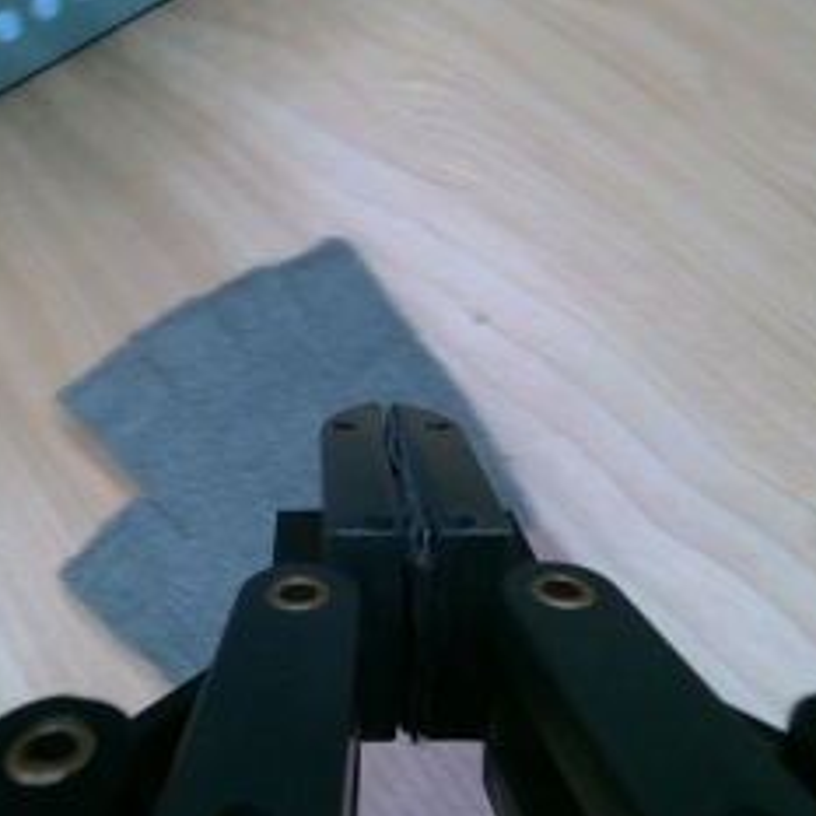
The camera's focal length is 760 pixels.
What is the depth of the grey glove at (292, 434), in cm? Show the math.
Real span ≈ 9.7 cm
Endpoints: (99, 533), (436, 361)
Apparent span = √((436 - 99)² + (533 - 361)²) = 378 px
Depth = focal length · real span / apparent span = 760 · 9.7 / 378 = 19.5 cm
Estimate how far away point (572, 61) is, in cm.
25.1
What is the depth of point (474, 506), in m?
0.081
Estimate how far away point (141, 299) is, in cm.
22.3
